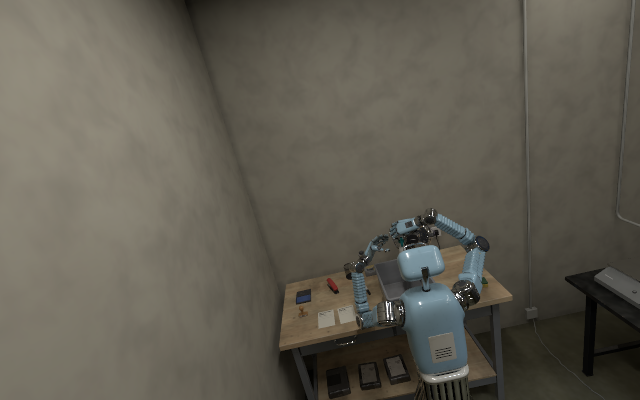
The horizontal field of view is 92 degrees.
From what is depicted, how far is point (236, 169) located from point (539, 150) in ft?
6.991

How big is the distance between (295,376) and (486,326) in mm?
1671

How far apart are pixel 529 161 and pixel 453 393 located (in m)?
1.667

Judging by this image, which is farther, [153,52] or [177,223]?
[153,52]

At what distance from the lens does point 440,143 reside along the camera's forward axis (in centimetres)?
215.8

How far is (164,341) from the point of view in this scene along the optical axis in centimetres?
91.5

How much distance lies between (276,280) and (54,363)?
1.903m

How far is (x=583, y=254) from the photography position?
248.3 centimetres

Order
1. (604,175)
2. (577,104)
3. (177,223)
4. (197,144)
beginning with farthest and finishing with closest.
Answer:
(604,175)
(577,104)
(197,144)
(177,223)

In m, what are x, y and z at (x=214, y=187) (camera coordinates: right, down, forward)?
(-0.548, -0.065, 1.608)

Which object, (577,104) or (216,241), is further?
(577,104)

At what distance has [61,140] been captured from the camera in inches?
28.20

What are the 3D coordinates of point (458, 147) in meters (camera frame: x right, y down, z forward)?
(0.971, -0.368, 2.172)

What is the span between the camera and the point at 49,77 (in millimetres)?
724

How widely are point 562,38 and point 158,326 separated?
268.1 cm

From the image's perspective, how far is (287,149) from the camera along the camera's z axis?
213.0 centimetres

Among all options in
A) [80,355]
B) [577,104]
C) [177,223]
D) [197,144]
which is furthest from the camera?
[577,104]

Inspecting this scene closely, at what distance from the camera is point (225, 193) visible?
175.6 centimetres

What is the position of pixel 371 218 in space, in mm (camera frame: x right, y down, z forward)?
(385, 138, 2315)

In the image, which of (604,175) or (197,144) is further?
(604,175)

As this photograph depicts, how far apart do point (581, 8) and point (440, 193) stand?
1.407 metres

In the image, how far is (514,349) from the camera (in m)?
2.469

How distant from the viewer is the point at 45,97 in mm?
700
